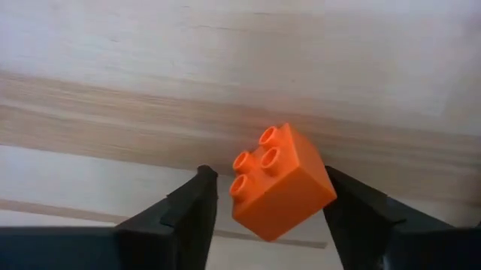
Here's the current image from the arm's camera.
Query: Depth estimate for the orange block at pixel (281, 187), please. Reply in plain English.
Result: It's roughly 7.3cm from the lens.
